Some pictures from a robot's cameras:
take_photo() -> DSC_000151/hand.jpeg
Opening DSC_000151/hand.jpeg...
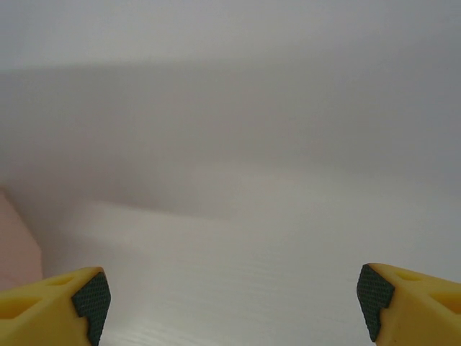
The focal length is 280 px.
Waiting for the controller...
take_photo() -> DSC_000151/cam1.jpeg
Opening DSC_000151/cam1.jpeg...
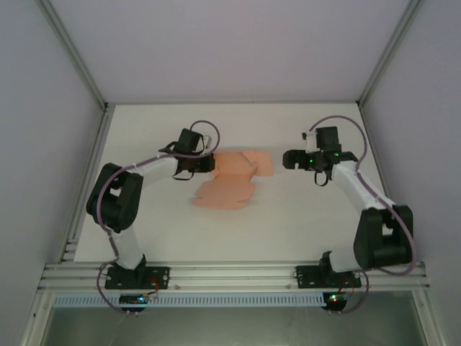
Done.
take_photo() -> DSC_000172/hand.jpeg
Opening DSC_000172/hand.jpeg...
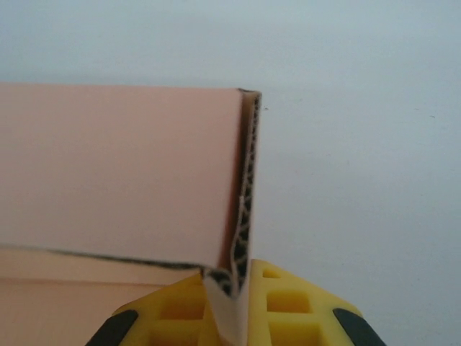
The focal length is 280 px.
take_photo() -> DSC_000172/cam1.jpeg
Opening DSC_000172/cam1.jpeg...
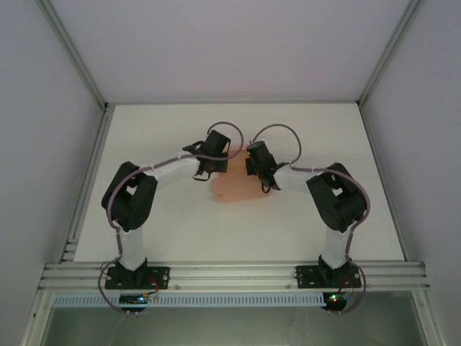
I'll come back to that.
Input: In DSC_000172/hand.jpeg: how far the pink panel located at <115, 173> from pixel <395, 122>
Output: 15.8 centimetres.
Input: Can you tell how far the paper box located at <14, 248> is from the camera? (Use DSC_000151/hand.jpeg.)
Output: 26.0 centimetres.
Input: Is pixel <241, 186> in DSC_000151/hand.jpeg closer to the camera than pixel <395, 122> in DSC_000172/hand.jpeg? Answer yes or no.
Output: No.
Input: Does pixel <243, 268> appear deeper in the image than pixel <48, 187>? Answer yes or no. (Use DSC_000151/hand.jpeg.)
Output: No.
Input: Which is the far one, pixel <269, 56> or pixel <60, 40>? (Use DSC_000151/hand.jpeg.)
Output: Pixel <60, 40>.
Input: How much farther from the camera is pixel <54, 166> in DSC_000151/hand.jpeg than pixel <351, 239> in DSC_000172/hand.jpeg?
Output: 12.7 centimetres.
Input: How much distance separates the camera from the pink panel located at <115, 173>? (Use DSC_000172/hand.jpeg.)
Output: 14.6 centimetres.
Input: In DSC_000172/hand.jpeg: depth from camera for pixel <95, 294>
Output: 12.5 centimetres.
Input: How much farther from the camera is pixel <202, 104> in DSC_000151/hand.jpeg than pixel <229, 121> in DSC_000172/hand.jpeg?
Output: 7.3 centimetres.
